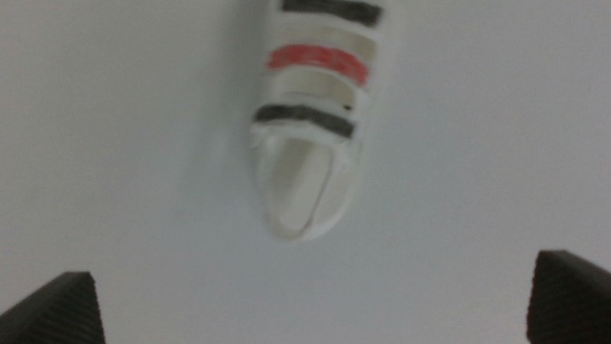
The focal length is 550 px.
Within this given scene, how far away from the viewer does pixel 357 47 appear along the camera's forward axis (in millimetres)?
209

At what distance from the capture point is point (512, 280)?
0.856 feet

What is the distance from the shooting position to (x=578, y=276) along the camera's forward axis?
0.332 feet

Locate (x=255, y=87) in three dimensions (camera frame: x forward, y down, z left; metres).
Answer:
(0.252, -0.039, 0.023)

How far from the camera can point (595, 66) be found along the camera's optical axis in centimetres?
22.9

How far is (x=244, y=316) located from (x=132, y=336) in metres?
0.068

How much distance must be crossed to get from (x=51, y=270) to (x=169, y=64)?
0.138 m

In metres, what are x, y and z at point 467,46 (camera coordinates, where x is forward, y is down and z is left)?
(0.232, -0.053, -0.068)

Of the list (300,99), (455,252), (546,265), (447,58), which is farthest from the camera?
(455,252)

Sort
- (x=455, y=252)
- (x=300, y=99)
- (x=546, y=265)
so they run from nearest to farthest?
(x=546, y=265)
(x=300, y=99)
(x=455, y=252)

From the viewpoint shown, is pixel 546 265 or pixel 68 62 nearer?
pixel 546 265

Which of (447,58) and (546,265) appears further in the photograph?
(447,58)

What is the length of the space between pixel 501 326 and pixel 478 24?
0.143m

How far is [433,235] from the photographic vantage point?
0.260 meters

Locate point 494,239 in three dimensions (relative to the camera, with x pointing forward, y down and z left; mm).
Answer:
(256, 31, -87)

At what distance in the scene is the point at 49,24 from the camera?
263 millimetres

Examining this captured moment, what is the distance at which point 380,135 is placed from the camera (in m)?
0.249

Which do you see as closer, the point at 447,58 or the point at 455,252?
the point at 447,58

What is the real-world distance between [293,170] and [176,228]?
3.04 inches

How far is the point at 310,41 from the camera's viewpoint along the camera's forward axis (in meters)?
0.206

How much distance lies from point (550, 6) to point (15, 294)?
12.25 inches

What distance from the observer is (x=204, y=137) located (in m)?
0.263

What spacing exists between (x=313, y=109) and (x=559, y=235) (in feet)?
0.427
